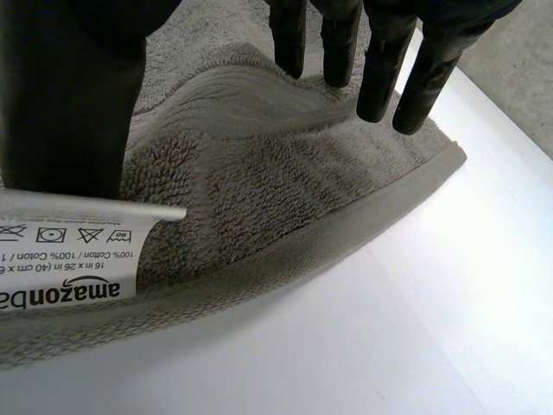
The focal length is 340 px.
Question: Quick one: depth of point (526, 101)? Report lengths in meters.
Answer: 0.542 m

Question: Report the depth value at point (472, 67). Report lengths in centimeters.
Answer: 58.4 cm

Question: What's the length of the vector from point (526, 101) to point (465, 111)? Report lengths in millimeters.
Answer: 167 mm

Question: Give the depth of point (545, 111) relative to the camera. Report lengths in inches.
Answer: 20.8 in

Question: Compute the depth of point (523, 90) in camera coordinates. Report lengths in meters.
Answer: 0.541 m

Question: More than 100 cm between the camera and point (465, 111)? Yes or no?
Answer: No

